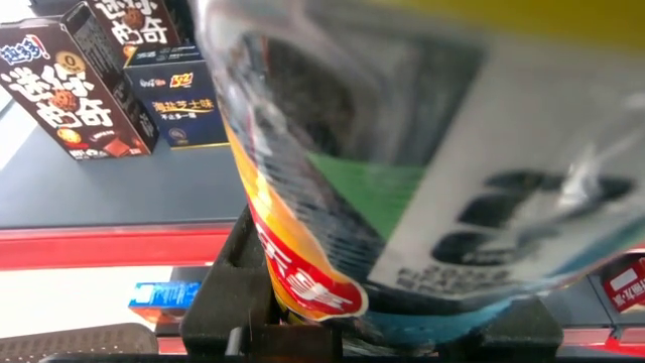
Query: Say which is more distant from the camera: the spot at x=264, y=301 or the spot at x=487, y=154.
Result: The spot at x=264, y=301.
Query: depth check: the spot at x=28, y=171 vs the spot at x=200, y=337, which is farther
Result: The spot at x=28, y=171.
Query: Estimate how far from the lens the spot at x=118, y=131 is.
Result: 333 millimeters.
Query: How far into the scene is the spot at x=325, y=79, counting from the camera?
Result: 35 millimeters.
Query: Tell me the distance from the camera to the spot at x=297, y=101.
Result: 37 millimeters.
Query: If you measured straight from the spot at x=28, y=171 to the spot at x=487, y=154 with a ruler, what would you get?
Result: 469 millimeters.
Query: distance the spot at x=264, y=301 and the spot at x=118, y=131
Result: 338 millimeters.
